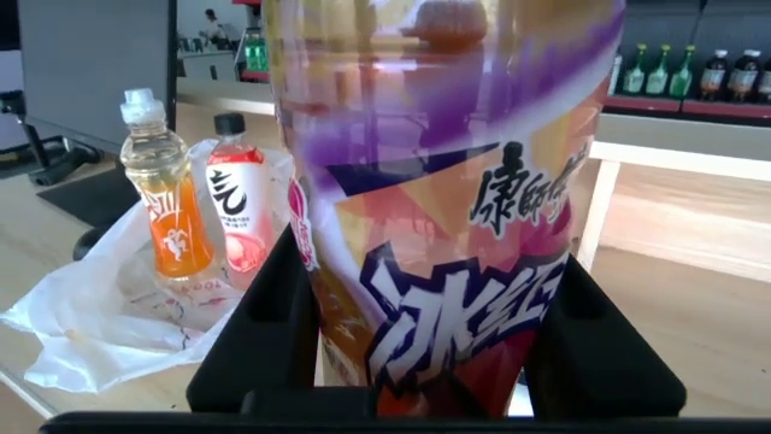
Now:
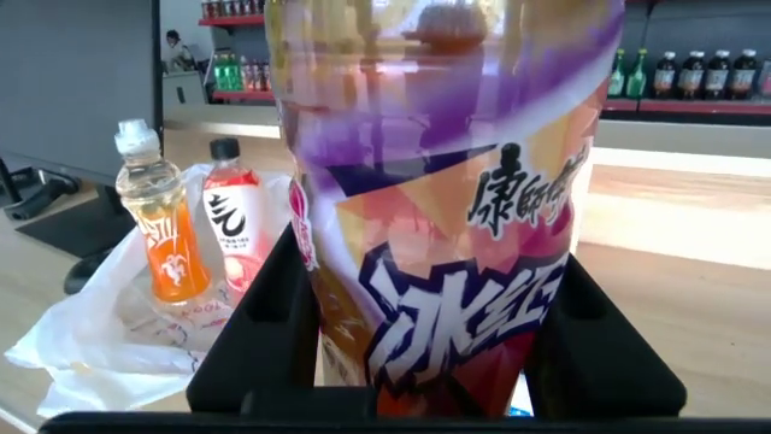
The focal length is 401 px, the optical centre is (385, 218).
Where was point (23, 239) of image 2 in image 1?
[43, 204]
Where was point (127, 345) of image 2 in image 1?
[122, 317]
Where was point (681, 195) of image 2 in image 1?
[718, 203]
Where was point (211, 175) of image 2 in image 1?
[215, 150]
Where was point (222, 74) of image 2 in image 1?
[252, 53]
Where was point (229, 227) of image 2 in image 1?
[230, 205]
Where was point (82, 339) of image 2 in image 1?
[78, 307]
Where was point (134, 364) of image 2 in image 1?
[126, 337]
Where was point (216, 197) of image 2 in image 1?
[217, 173]
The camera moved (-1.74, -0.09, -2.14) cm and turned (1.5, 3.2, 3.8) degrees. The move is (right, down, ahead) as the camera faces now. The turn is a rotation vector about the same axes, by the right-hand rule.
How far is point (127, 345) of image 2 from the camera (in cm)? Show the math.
Match in image 1: (122, 317)
Lens distortion: small
Without the rotation = (122, 317) rotated by (-1.5, -3.2, -3.8) degrees = (95, 351)
Shift in x = 95 - 127 = -32 px
Pixels from centre = 95 - 385 = -290 px
Depth = (focal length · move right - pixels from centre · move ahead) / shift = (401 · (-1.74) - (-290) · (-2.14)) / (-32) = (-697.74 - 620.6) / (-32) = -1318.34 / (-32) = 41.2 cm
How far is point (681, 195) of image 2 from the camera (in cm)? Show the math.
Match in image 1: (718, 203)
Lens distortion: small
Without the rotation = (718, 203) rotated by (-1.5, -3.2, -3.8) degrees = (680, 194)
Shift in x = 680 - 681 = -1 px, too small to triangulate
Depth by eye ≈ 48.7 cm
